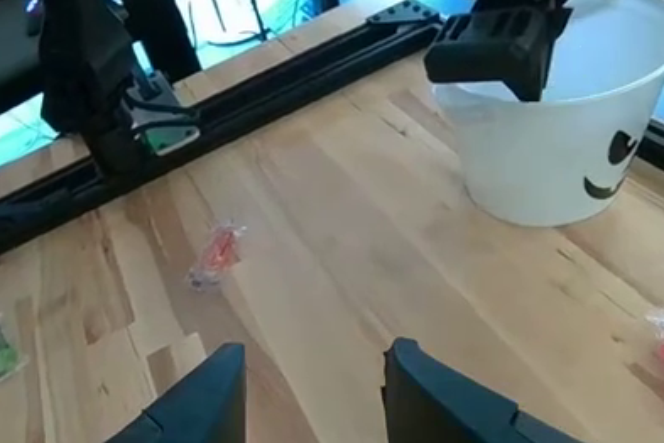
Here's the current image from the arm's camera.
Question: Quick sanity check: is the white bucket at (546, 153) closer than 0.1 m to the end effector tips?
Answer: Nope

